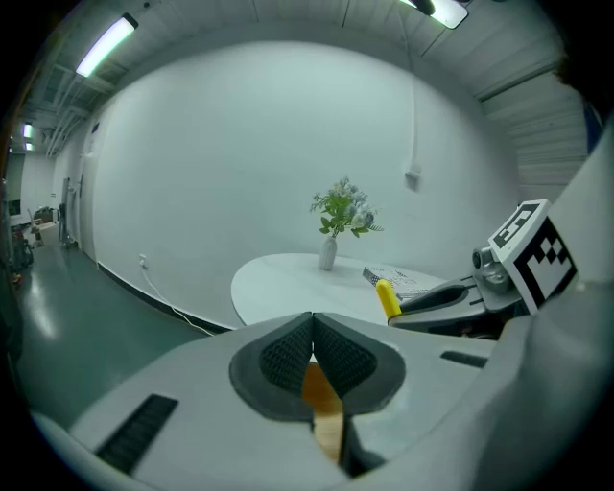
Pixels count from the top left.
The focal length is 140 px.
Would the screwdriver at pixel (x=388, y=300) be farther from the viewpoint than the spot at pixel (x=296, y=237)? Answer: no
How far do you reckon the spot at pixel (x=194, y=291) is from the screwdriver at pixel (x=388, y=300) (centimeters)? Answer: 109.7 cm
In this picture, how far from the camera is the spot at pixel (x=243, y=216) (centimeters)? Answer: 71.5 cm
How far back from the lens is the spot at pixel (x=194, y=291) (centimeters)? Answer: 79.0 cm
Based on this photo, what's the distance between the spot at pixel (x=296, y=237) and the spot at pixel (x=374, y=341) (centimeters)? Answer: 69.9 cm
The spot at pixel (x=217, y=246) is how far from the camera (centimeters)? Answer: 74.1 cm
